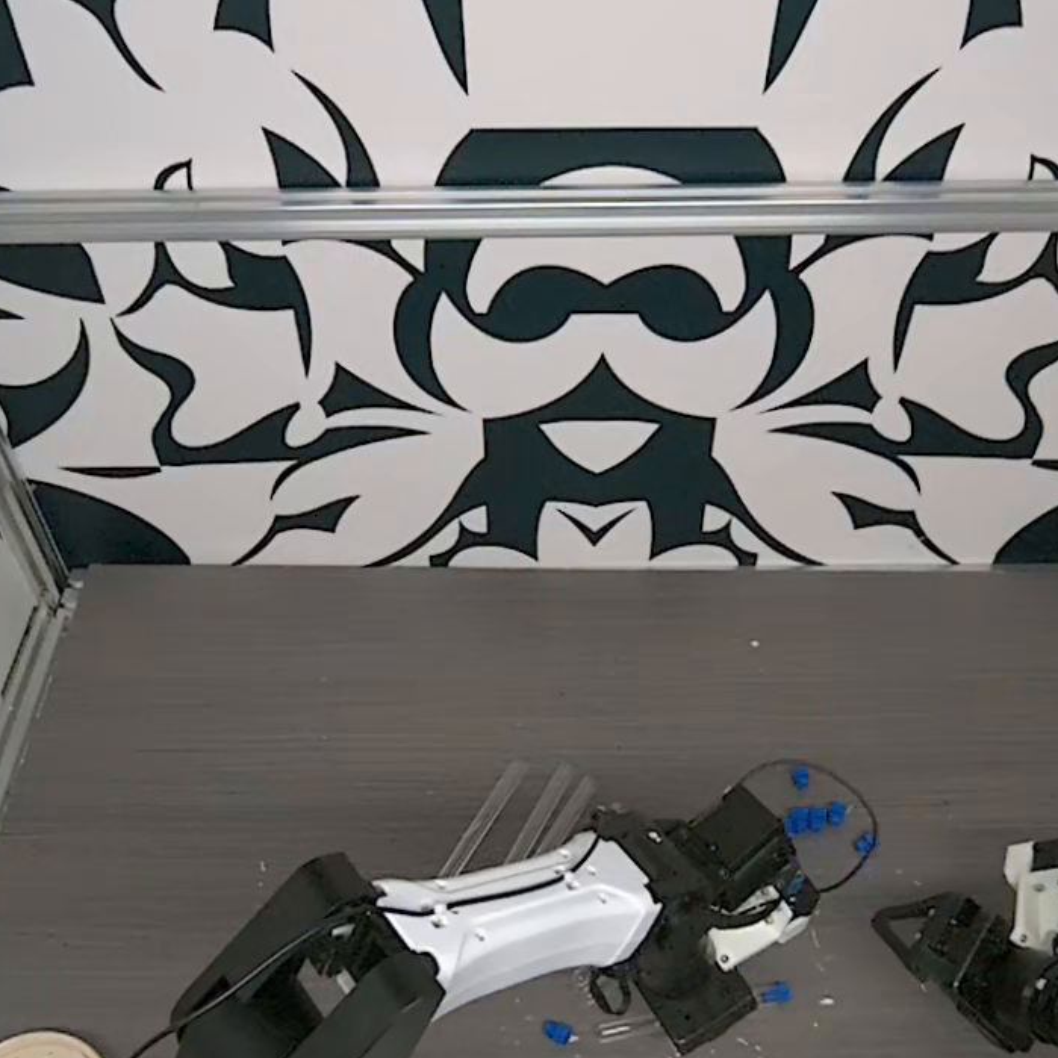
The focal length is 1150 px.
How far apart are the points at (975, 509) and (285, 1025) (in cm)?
98.7
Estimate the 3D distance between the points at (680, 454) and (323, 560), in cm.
41.0
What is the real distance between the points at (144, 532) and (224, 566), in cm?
9.1
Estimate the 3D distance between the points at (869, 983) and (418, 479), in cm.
66.0
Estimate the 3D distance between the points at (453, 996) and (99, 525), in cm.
89.8
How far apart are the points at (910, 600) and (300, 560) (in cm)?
67.3
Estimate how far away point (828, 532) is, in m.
1.258
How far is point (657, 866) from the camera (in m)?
0.670
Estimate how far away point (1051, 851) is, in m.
0.858
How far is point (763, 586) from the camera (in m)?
1.276
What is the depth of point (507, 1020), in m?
0.920
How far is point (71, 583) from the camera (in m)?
1.266
